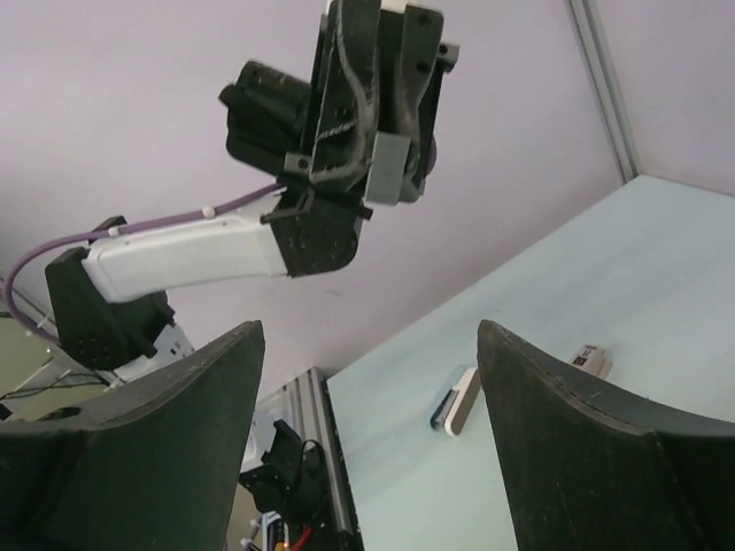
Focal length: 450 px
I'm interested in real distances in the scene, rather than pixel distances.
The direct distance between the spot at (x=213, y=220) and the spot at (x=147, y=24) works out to 0.404 m.
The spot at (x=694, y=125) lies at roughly 0.657 m from the camera.
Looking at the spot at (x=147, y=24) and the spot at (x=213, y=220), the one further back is the spot at (x=147, y=24).
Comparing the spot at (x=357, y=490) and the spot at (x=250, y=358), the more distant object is the spot at (x=357, y=490).
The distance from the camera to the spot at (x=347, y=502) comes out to 0.598 m.
